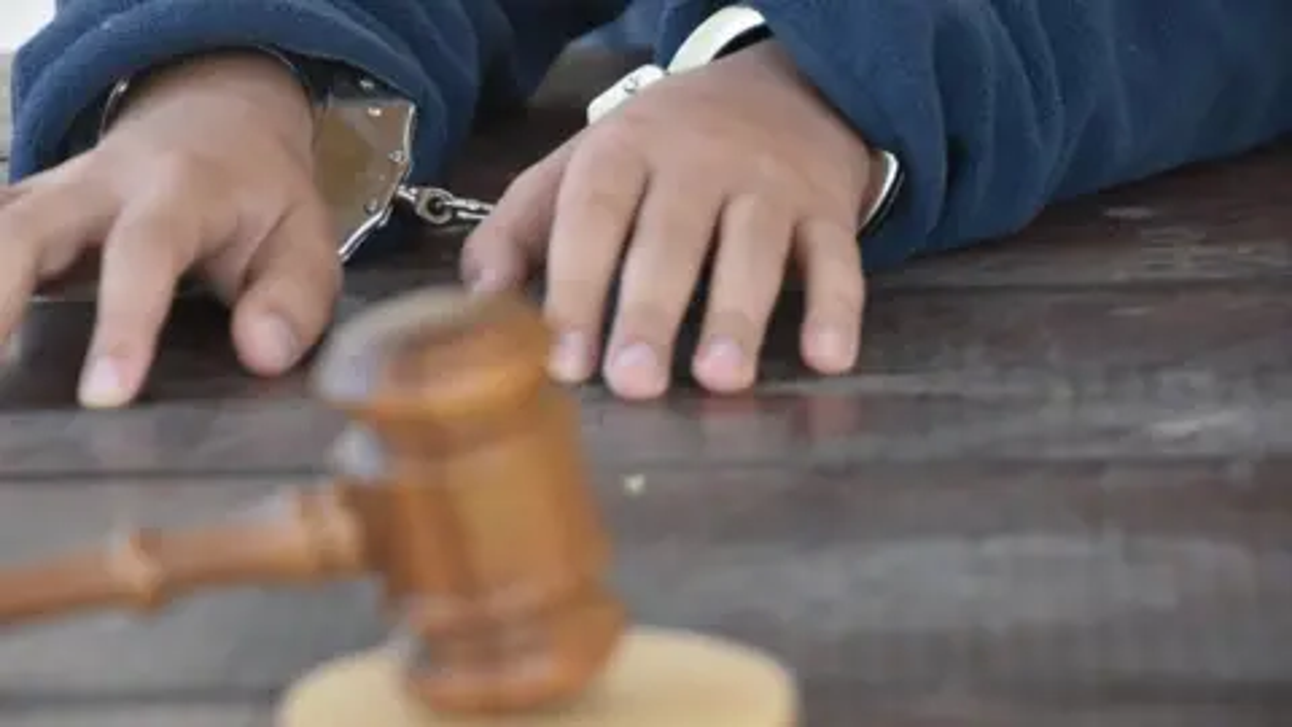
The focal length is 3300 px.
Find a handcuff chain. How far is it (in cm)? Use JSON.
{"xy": [442, 205], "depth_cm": 110.3}
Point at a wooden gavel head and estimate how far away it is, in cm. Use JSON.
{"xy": [472, 496], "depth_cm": 67.8}
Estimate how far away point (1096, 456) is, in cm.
84.2
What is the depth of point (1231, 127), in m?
1.173
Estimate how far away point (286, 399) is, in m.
0.924
